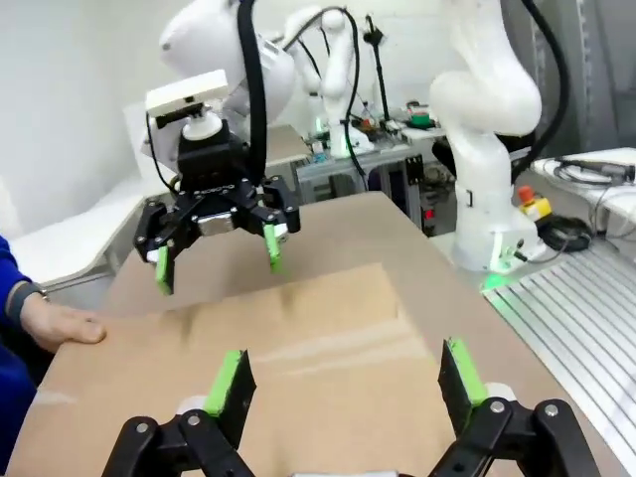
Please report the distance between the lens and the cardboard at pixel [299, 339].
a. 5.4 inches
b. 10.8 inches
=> b.
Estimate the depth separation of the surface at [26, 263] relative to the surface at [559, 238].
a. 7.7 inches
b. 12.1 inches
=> a.
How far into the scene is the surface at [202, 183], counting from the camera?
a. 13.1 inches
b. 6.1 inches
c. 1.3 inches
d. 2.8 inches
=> a.
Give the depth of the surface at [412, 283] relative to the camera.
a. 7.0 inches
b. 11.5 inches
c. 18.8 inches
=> c.
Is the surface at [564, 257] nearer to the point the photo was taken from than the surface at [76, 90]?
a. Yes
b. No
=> a.
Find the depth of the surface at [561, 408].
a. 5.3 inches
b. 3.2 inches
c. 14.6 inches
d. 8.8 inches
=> b.
